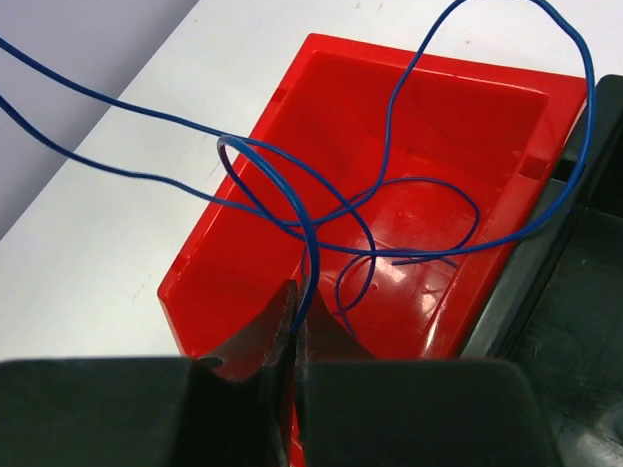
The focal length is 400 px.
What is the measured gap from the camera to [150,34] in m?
0.406

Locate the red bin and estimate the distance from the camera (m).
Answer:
(292,254), 0.215 m

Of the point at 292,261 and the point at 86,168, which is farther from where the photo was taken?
the point at 86,168

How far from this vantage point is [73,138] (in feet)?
1.402

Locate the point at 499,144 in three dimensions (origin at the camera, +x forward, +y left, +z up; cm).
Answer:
(16.3, -7.8, 3.7)

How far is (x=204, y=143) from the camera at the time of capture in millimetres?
321

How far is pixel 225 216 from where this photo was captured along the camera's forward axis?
0.172m

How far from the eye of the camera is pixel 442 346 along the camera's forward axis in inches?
4.56

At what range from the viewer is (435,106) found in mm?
168

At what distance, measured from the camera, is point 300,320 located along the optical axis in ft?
0.331

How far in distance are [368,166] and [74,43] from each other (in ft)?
1.084

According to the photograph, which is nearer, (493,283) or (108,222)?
(493,283)

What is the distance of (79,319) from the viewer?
0.321m

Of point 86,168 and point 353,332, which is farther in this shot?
point 86,168

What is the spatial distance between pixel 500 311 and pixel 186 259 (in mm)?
120

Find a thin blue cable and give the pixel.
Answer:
[380, 182]

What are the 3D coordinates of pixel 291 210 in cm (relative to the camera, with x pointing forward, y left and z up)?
(20.2, 1.0, 1.2)

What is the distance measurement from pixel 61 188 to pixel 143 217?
0.476 feet

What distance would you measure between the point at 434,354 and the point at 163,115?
0.326 metres
